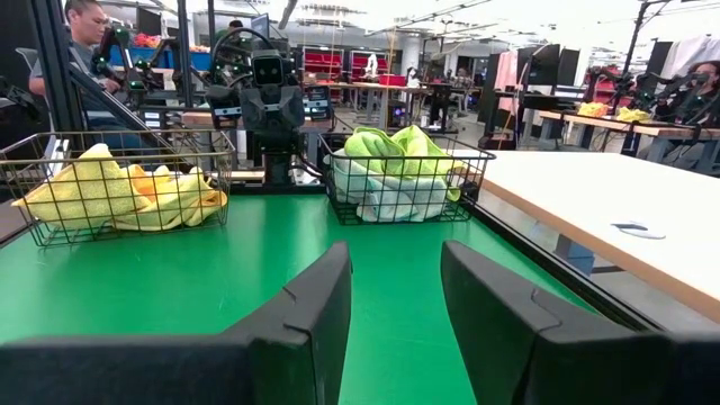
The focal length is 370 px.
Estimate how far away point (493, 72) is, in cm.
427.9
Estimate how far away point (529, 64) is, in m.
3.637
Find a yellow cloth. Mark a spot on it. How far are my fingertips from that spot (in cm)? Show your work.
Where the fingertips would meet: at (393, 263), depth ≈ 10.9 cm
Yellow cloth: at (88, 195), depth ≈ 47.3 cm
Ahead = object depth - fingertip depth = 47.3 - 10.9 = 36.4 cm
Right of the fingertips ≈ -36.5 cm
Down from the fingertips ≈ -2.7 cm
Distance = √(ahead² + right² + down²) = √(36.4² + (-36.5)² + (-2.7)²) = 51.6 cm
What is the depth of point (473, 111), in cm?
500.7
